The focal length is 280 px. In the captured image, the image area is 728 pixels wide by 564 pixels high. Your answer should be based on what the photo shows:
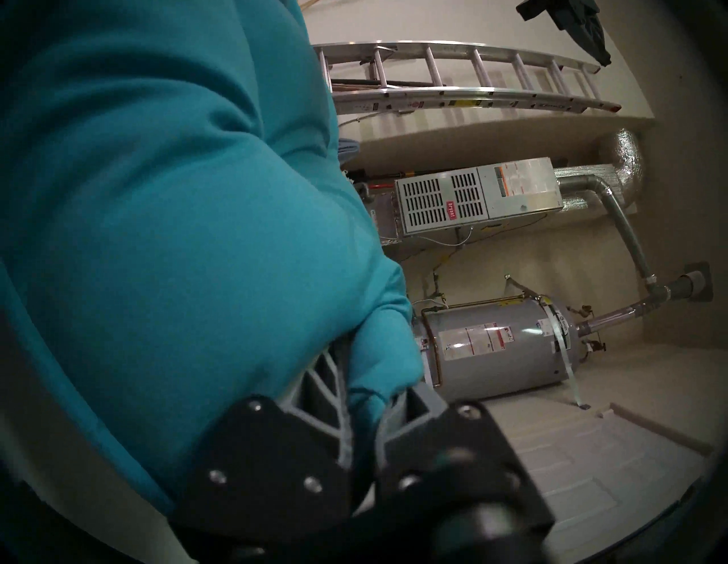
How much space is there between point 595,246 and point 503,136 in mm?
1326

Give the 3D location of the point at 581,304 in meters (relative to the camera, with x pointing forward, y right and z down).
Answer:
(2.106, 1.859, 0.250)

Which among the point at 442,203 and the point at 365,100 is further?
the point at 442,203

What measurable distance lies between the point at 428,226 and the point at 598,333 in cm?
181.1

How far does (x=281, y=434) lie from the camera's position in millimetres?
65

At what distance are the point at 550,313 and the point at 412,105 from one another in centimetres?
152.3

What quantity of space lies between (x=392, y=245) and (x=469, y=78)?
1.163 meters

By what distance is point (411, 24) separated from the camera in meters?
1.674

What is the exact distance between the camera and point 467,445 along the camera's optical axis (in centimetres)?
6.4

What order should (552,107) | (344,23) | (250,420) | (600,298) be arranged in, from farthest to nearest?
(600,298)
(344,23)
(552,107)
(250,420)

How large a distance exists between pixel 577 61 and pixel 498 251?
1.540 meters

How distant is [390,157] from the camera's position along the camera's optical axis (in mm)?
1876

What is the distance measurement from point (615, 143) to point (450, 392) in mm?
2266

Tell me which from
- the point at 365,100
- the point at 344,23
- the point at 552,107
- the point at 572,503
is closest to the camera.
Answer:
the point at 572,503

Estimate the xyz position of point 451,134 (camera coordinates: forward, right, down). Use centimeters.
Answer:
(170.5, 58.5, -90.4)

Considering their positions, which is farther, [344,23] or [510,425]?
[344,23]

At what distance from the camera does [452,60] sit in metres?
1.583

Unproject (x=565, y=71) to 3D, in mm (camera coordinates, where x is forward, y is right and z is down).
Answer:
(1573, 1449, -1431)

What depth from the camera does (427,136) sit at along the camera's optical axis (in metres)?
1.707

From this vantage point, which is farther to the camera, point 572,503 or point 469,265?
point 469,265

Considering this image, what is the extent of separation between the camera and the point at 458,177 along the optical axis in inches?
64.15

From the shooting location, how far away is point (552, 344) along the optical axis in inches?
62.23

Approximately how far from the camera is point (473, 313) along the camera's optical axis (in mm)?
1798
